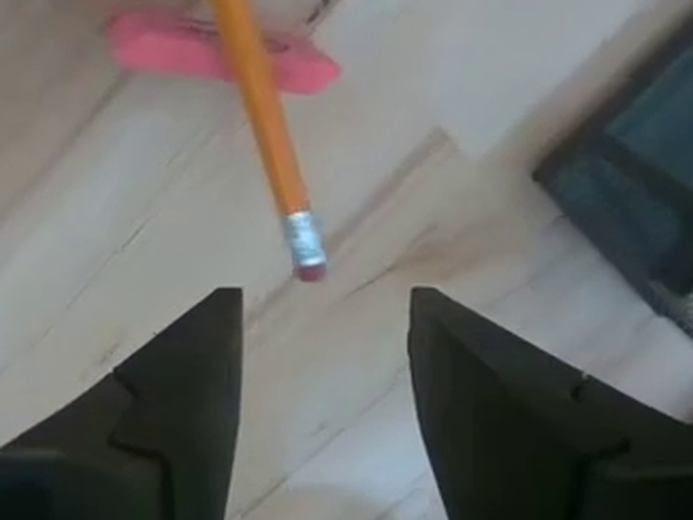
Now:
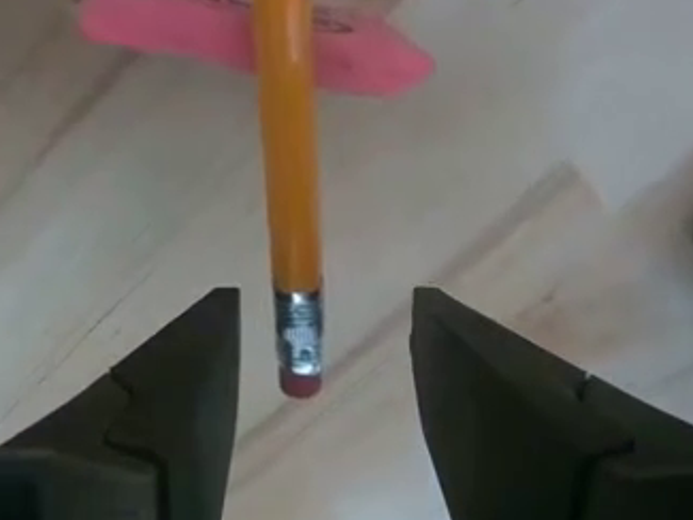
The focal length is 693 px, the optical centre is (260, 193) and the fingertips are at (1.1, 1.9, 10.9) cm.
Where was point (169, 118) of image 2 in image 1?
[160, 109]
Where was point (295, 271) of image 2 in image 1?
[289, 199]
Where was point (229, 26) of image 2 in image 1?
[211, 53]
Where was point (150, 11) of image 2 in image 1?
[157, 44]
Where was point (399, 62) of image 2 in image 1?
[321, 70]
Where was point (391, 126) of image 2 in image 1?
[314, 110]
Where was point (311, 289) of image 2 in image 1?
[303, 209]
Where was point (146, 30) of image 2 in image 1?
[158, 58]
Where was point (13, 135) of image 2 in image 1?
[52, 124]
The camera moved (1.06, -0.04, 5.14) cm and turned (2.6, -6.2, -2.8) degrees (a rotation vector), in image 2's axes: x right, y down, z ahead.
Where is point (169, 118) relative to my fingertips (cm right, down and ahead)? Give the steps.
In image 1: (160, 109)
Lens distortion: small
Without the rotation = (160, 109) rotated by (-2.6, 6.2, 2.8) degrees = (239, 139)
Parallax in x = 239 - 169 = 70 px
Pixels from centre = 239 - 260 = -21 px
Depth = (focal length * move right - pixels from centre * move ahead) / parallax = (693 * 1.06 - (-21) * 5.14) / 70 = (734.58 - (-107.94)) / 70 = 842.52 / 70 = 12.0 cm
Right of the camera = (x - centre x) * depth / focal length = (169 - 260) * 12.0 / 693 = -1.6 cm
Down from the camera = (y - centre y) * depth / focal length = (118 - 193) * 12.0 / 693 = -1.3 cm
From the fingertips = (right, down, depth) - fingertips = (-1.6, -1.3, 12.0) - (1.1, 1.9, 10.9) = (-2.7, -3.2, 1.1) cm
Between the fingers? no
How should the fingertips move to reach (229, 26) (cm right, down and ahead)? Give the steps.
In image 1: (211, 53)
Lens distortion: small
Without the rotation = (211, 53) rotated by (-2.6, 6.2, 2.8) degrees = (292, 85)
Parallax in x = 292 - 229 = 63 px
Pixels from centre = 292 - 260 = 32 px
Depth = (focal length * move right - pixels from centre * move ahead) / parallax = (693 * 1.06 - 32 * 5.14) / 63 = (734.58 - 164.48) / 63 = 570.1 / 63 = 9.0 cm
Right of the camera = (x - centre x) * depth / focal length = (229 - 260) * 9.0 / 693 = -0.4 cm
Down from the camera = (y - centre y) * depth / focal length = (26 - 193) * 9.0 / 693 = -2.2 cm
From the fingertips = (right, down, depth) - fingertips = (-0.4, -2.2, 9.0) - (1.1, 1.9, 10.9) = (-1.5, -4.1, -1.9) cm
Between the fingers? no
